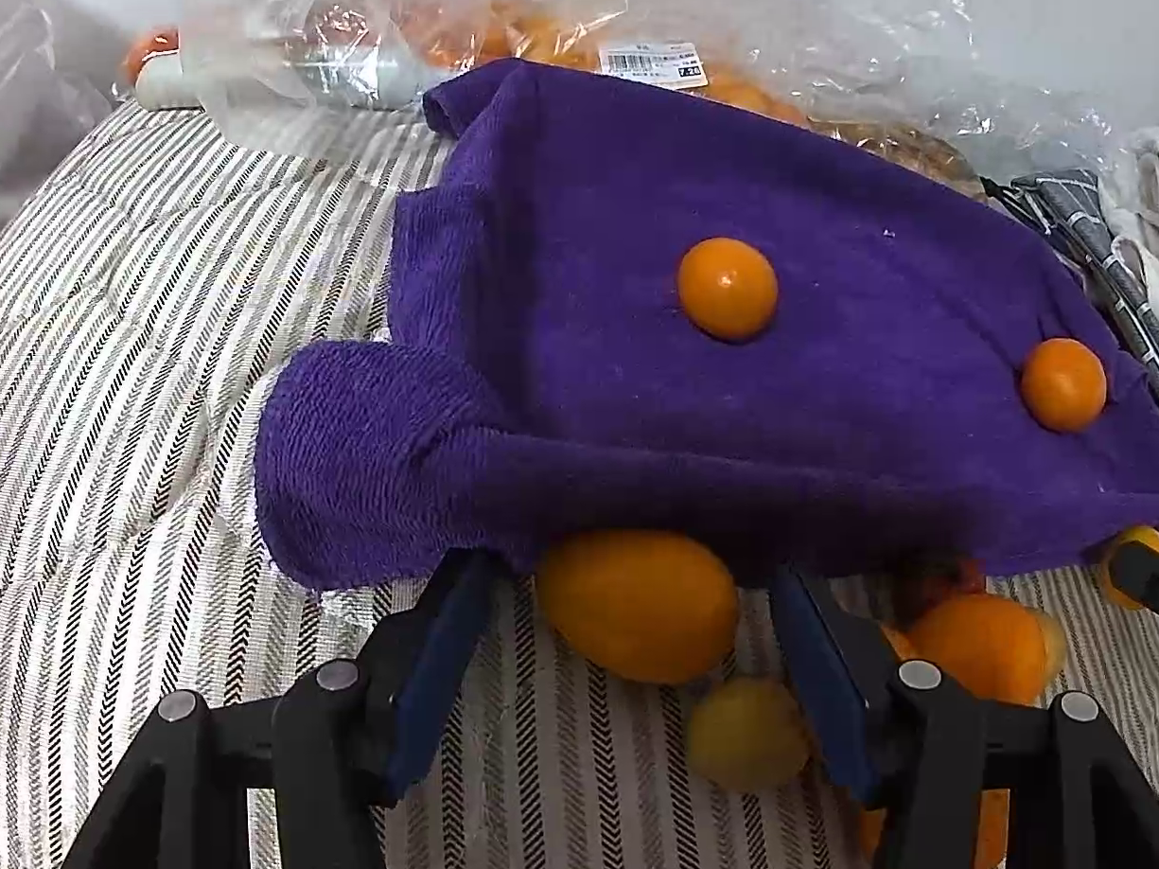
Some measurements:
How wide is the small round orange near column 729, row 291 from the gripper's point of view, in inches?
approximately 1.2 inches
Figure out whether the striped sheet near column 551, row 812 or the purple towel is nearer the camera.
the striped sheet
